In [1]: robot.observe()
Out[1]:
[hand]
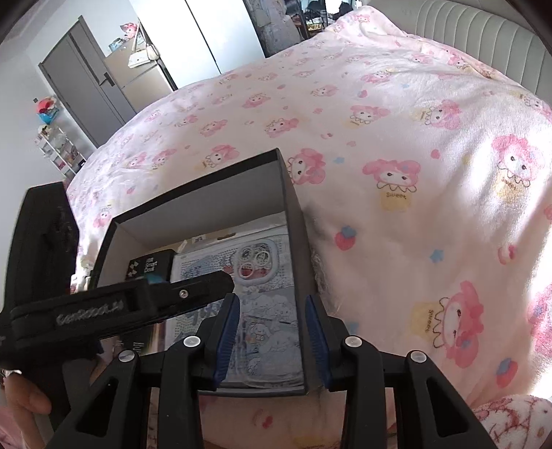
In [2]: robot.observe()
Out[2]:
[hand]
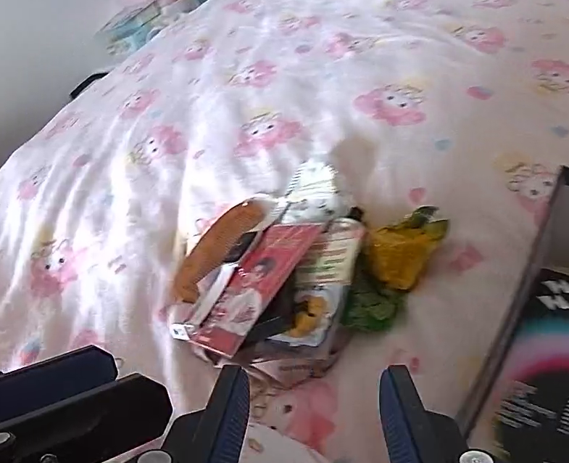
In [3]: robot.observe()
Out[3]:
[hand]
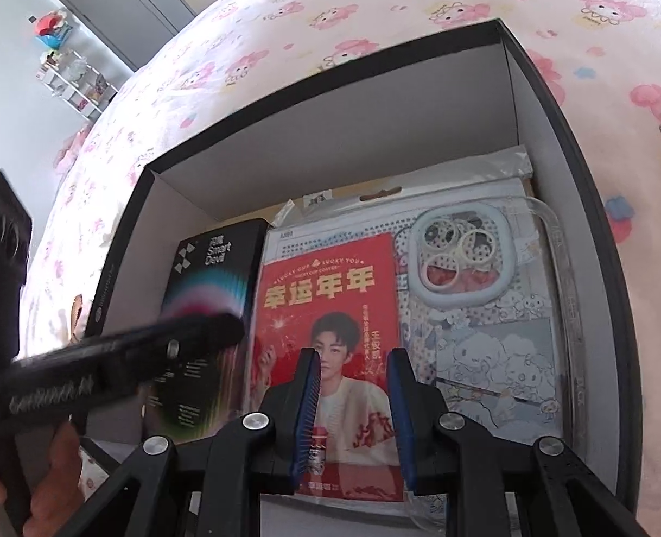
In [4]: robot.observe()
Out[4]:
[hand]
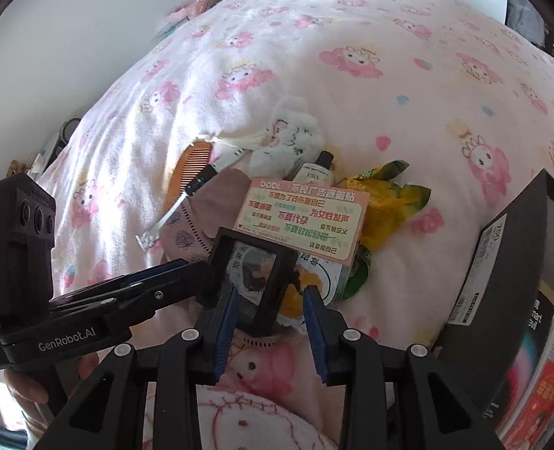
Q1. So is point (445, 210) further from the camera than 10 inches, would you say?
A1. no

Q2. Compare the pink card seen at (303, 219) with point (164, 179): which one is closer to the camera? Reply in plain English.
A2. Comparing the pink card seen at (303, 219) with point (164, 179), the nearer to the camera is the pink card seen at (303, 219).

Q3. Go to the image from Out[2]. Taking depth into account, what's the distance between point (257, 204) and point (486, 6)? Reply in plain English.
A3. The straight-line distance between point (257, 204) and point (486, 6) is 22.1 inches.

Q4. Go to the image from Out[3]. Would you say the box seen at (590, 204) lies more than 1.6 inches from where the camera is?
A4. yes

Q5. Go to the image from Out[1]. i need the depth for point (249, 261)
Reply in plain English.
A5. The distance between the lens and point (249, 261) is 10.0 inches.

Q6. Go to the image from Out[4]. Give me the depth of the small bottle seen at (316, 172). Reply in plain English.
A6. The z-distance from the camera to the small bottle seen at (316, 172) is 7.5 inches.

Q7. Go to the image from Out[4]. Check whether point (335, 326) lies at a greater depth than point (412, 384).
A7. yes

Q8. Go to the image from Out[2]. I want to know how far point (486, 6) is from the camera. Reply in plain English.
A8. As far as I can tell, point (486, 6) is 26.0 inches from the camera.

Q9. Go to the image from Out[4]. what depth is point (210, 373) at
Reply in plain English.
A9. Point (210, 373) has a depth from the camera of 2.5 inches.

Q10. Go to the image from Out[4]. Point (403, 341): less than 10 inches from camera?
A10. yes

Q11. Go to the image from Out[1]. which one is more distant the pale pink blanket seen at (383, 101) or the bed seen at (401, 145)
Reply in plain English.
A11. Comparing how far the pale pink blanket seen at (383, 101) and the bed seen at (401, 145) are from the camera, the farther is the pale pink blanket.

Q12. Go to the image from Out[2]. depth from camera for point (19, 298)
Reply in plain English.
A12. Measured from the camera, point (19, 298) is 17.9 inches away.

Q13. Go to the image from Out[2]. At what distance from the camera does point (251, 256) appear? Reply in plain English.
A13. The depth of point (251, 256) is 16.3 inches.

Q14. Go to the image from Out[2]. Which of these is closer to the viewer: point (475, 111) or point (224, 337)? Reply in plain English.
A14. Between point (475, 111) and point (224, 337), the lens is nearest to point (224, 337).

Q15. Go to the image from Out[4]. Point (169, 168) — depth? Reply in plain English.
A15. The scene depth at point (169, 168) is 10.4 inches.

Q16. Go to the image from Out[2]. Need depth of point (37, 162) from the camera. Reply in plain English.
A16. The depth of point (37, 162) is 27.7 inches.

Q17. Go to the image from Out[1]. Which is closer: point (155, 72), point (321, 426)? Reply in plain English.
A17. The nearer to the camera, of point (155, 72) and point (321, 426), is point (321, 426).

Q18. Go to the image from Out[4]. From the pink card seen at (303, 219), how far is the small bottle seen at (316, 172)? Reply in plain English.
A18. The direct distance between the pink card seen at (303, 219) and the small bottle seen at (316, 172) works out to 1.7 inches.

